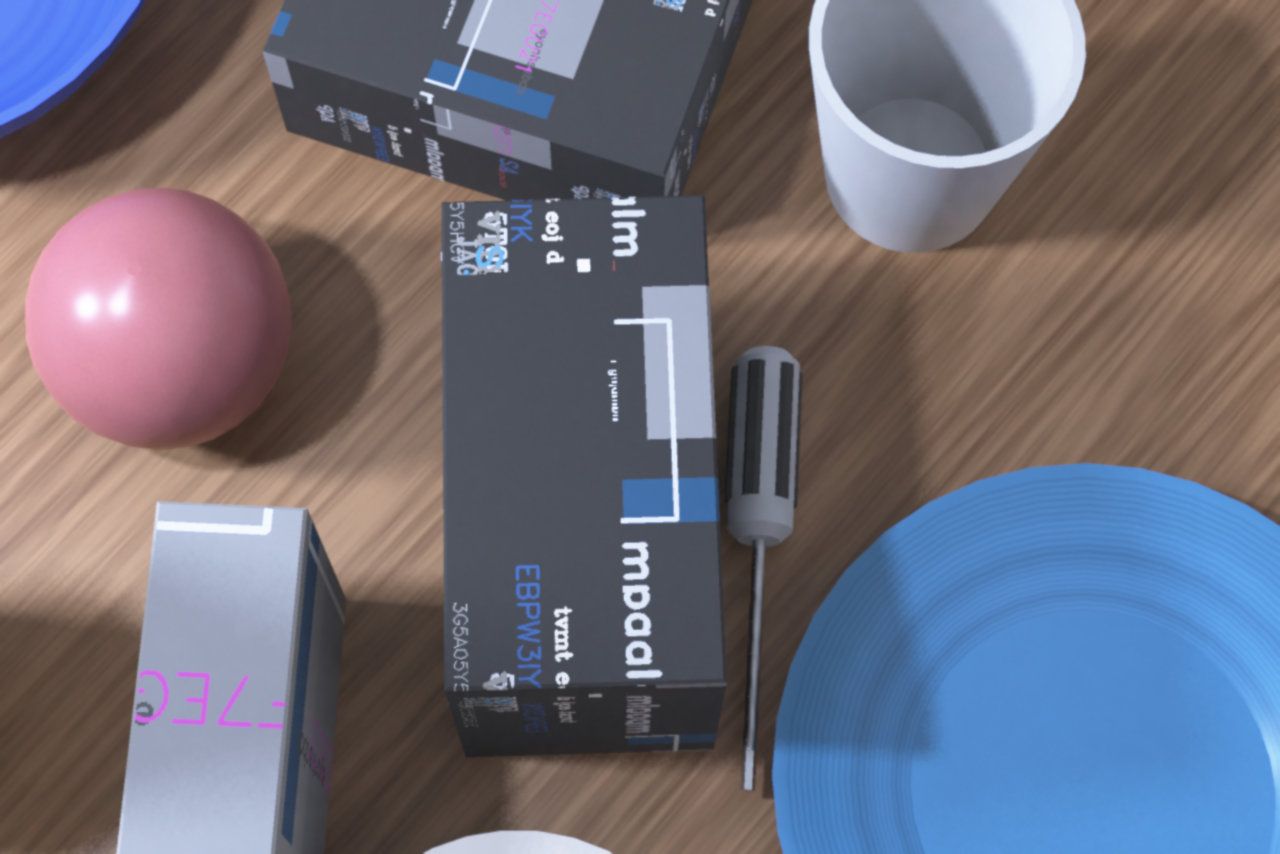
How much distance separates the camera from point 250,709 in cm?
52.9

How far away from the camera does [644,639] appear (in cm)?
53.8

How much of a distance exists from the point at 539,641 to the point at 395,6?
0.18 m

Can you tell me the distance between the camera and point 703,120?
2.142ft

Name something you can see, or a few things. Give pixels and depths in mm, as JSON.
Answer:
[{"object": "box", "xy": [580, 477], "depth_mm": 550}, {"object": "screwdriver", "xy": [761, 492], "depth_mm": 615}]

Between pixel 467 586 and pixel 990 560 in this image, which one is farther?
pixel 990 560

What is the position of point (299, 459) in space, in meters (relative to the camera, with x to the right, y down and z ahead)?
(-0.090, 0.009, 0.635)

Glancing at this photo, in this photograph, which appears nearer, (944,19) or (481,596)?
(481,596)

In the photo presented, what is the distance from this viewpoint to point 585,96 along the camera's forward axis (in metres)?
0.61

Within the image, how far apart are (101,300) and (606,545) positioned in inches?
5.50

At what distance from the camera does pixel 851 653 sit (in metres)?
0.60

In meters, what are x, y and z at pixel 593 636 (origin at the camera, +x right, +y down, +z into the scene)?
(-0.010, 0.047, 0.538)

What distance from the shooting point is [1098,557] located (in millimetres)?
618

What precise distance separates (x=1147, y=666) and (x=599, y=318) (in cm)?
17.3

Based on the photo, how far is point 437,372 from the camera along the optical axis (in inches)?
25.33

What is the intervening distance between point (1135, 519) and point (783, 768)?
0.371 feet

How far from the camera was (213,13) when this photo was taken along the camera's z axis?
26.66 inches

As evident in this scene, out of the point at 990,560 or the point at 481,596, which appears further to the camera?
the point at 990,560
